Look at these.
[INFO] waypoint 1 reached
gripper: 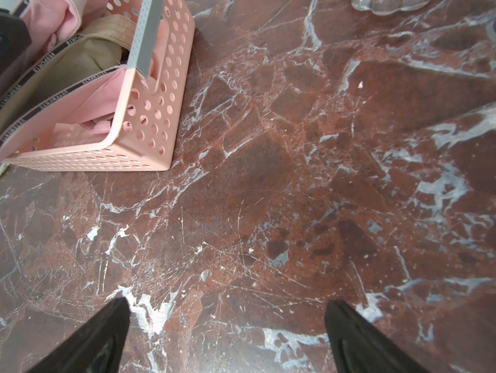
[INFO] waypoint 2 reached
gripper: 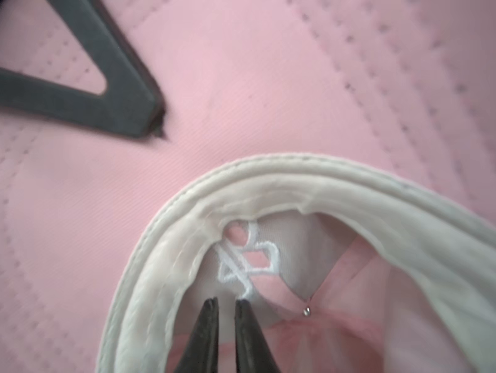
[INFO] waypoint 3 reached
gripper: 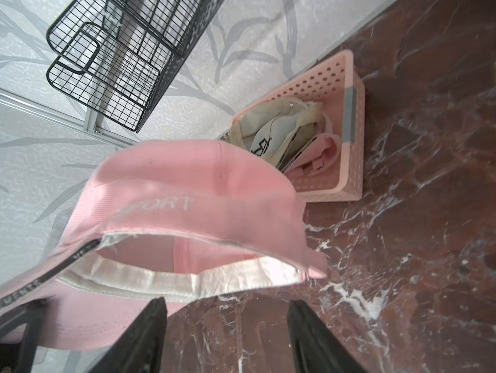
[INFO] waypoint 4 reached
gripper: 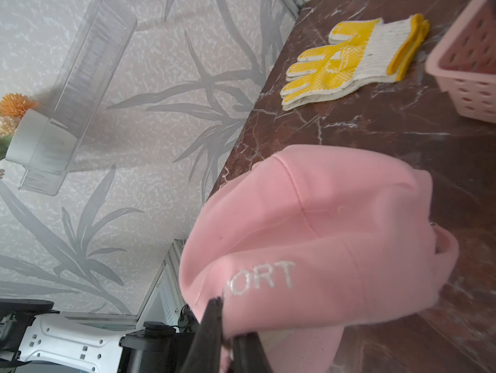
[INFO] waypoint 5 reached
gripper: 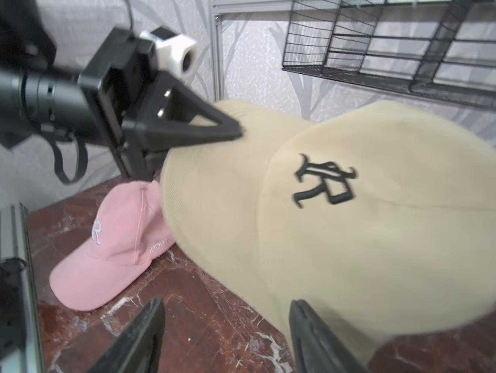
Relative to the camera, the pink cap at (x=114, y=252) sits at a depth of 36cm.
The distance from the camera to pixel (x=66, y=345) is 30cm.
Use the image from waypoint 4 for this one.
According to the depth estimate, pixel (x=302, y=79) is 44cm from the camera.
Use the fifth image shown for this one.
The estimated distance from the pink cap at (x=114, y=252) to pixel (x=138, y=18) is 60cm.
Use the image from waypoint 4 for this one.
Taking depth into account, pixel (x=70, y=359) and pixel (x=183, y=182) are 42cm apart.
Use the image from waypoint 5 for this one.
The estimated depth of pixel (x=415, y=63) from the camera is 45cm.
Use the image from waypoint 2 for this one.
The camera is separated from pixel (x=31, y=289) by 7cm.
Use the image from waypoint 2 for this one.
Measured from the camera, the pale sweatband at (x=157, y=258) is 7cm away.
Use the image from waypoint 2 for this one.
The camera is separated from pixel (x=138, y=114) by 6cm.
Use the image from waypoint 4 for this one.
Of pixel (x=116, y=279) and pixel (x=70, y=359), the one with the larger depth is pixel (x=116, y=279).
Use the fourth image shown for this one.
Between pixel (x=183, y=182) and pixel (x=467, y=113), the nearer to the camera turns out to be pixel (x=467, y=113).
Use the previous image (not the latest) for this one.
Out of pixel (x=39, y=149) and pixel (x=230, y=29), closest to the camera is pixel (x=39, y=149).
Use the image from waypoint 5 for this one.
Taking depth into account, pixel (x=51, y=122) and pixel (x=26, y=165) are 59cm apart.
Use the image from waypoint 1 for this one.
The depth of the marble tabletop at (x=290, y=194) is 18cm.
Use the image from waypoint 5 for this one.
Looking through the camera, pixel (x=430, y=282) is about 12cm away.
